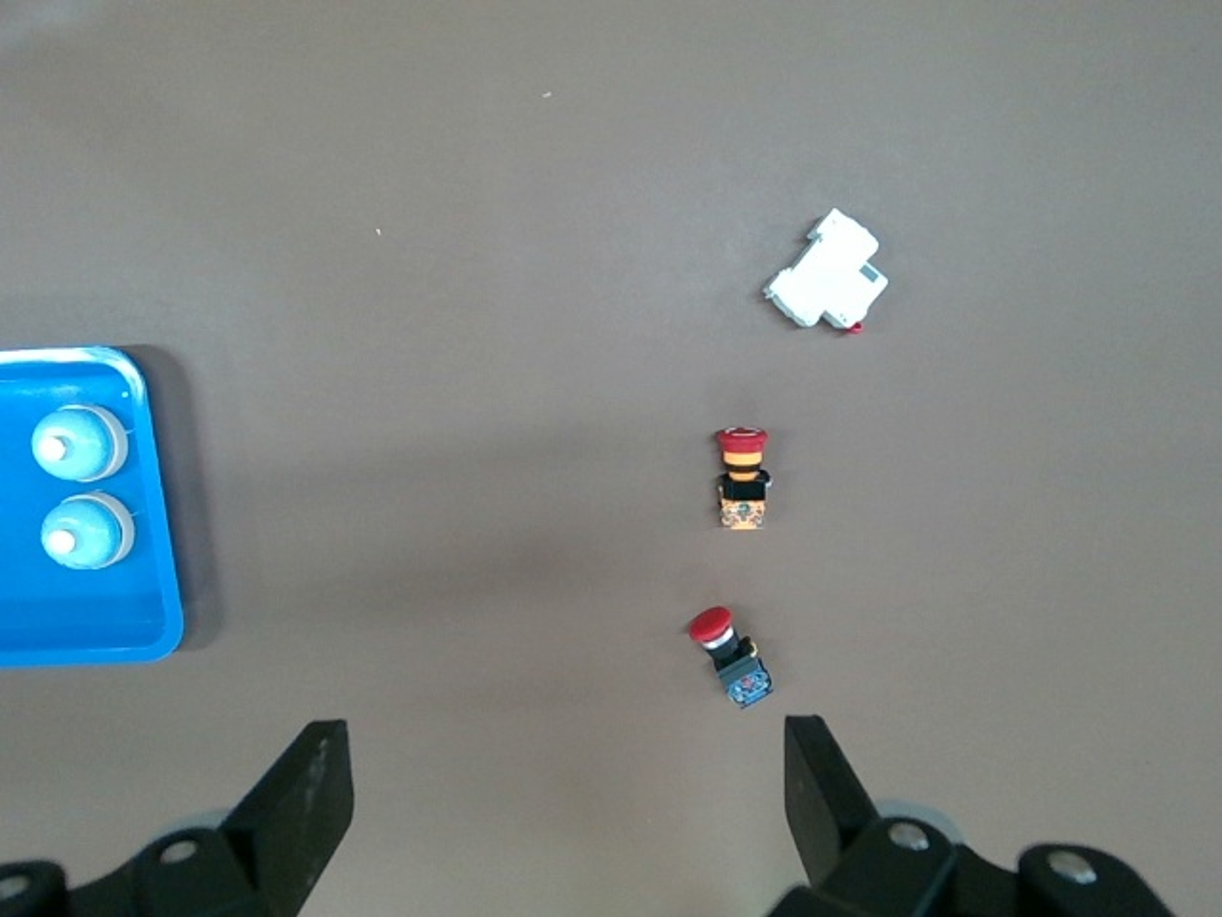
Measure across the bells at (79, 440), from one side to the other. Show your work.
True span ≈ 6.0 cm
Edges: (79, 405), (79, 480)
Span in the image = 480 − 405 = 75 px
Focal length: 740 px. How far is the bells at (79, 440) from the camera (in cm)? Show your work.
Distance = focal length × true span / span in the image = 740 × 6.0 / 75 = 59.2 cm
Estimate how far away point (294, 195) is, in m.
0.576
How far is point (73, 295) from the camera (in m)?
0.596
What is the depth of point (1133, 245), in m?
0.555
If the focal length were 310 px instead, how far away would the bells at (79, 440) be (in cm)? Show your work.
Distance = focal length × true span / span in the image = 310 × 6.0 / 75 = 24.8 cm
